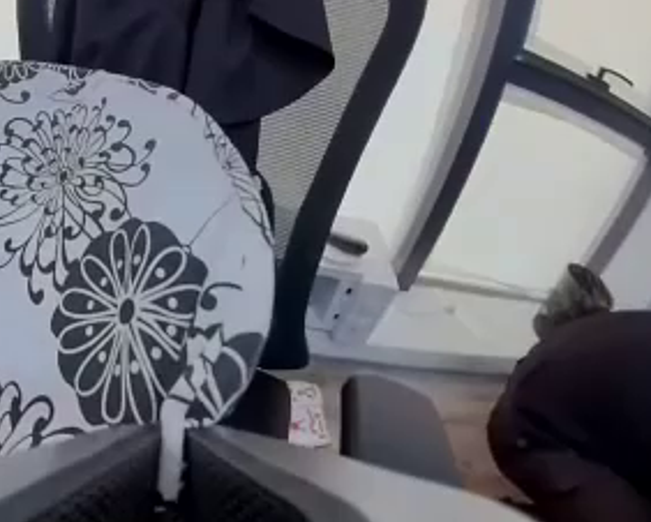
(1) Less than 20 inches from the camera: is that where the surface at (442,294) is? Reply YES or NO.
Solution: NO
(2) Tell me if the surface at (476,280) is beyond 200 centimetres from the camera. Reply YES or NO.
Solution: NO
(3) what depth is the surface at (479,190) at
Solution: About 1.181 metres
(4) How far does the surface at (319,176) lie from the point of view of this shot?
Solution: About 0.389 metres
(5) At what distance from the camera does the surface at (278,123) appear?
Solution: About 0.363 metres
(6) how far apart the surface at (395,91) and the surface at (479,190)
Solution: About 0.442 metres
